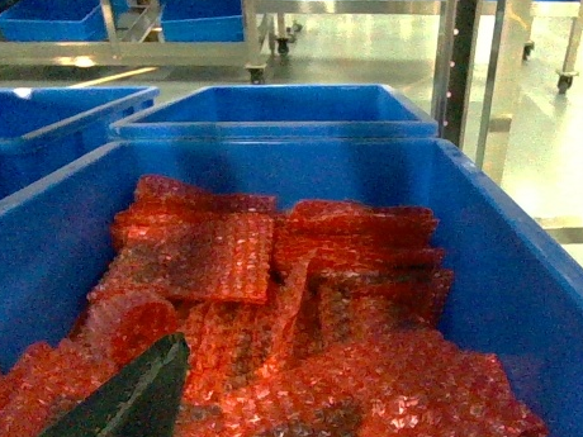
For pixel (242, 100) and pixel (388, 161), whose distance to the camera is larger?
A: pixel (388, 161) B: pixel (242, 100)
B
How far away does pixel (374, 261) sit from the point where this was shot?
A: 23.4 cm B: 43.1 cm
B
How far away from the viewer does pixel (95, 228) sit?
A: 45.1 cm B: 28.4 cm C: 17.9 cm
A
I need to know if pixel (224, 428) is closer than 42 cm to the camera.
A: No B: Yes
B
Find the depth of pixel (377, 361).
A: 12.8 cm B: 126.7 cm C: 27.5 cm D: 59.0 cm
C
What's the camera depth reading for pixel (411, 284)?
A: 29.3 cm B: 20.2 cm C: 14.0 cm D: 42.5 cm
D
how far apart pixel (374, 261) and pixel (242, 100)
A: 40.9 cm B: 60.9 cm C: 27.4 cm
B
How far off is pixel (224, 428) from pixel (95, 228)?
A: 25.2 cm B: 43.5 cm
A
